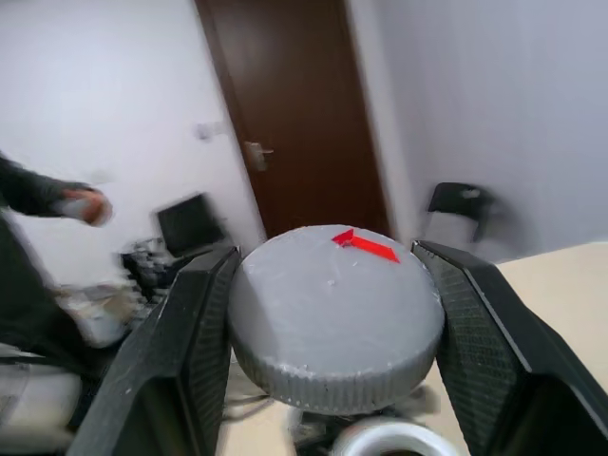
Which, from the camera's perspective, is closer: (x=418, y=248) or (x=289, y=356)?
(x=289, y=356)

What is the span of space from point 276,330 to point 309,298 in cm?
1.0

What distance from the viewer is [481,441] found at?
0.223 ft

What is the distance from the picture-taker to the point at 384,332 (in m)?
0.077

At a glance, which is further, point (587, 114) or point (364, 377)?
point (587, 114)

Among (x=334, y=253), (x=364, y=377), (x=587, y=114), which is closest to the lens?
(x=364, y=377)

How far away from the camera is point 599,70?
0.781 metres

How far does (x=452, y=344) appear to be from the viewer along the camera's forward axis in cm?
7.9

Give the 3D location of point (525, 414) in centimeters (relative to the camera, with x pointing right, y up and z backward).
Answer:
(3.8, -3.1, -6.1)

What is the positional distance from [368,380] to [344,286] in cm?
2.2

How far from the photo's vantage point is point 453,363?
0.260 ft

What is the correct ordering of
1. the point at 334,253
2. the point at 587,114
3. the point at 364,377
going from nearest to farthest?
the point at 364,377
the point at 334,253
the point at 587,114

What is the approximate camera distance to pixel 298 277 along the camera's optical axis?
88 mm

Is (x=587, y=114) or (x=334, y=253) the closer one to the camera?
(x=334, y=253)

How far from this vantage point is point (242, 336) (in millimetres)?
79

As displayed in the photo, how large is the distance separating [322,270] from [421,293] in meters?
0.023

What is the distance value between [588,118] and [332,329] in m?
1.025

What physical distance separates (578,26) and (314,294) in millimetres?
1038

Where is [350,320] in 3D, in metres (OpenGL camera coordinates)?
(0.011, -0.019, -0.078)

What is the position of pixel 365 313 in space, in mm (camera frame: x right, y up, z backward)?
(14, -18, -80)

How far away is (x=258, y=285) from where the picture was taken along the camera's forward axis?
0.087 m

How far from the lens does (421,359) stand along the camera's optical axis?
0.074 metres
